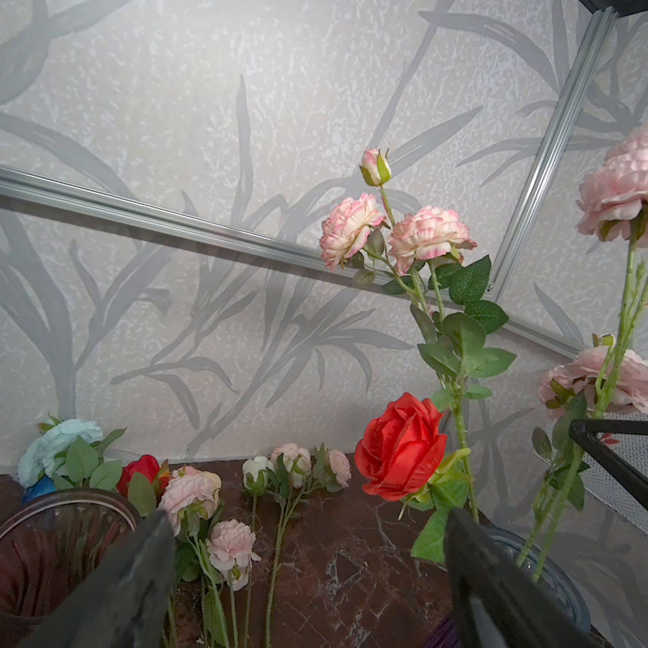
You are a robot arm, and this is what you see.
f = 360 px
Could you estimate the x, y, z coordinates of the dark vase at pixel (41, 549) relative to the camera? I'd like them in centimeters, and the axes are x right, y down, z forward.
(-19.6, 15.6, 26.6)
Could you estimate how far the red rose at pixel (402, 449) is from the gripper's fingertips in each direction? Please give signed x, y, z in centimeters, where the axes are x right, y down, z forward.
(6.9, 3.4, 16.9)
